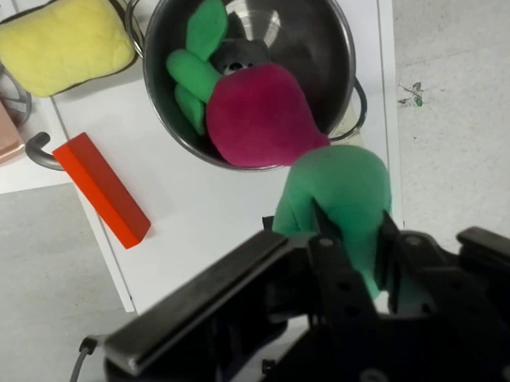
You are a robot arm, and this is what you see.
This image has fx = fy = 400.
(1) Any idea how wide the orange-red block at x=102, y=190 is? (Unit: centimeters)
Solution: 2.8 centimeters
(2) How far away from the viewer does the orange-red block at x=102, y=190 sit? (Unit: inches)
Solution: 11.6 inches
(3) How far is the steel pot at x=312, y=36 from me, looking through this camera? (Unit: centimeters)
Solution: 25.0 centimeters
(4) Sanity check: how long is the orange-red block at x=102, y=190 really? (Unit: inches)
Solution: 3.5 inches
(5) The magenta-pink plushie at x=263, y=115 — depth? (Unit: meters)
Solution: 0.216 meters
